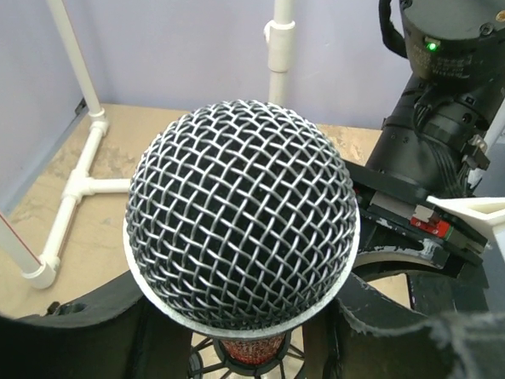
The microphone sits 6.7 cm from the camera.
The microphone is approximately 5.3 cm in width.
